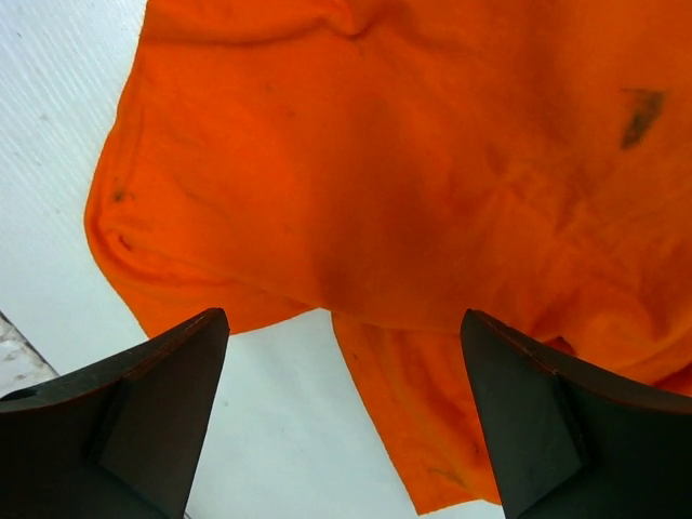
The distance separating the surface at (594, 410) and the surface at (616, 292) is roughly 163 mm.
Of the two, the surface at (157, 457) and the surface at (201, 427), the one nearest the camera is the surface at (157, 457).
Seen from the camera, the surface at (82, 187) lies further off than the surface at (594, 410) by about 150 mm.
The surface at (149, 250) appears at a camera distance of 228 mm.
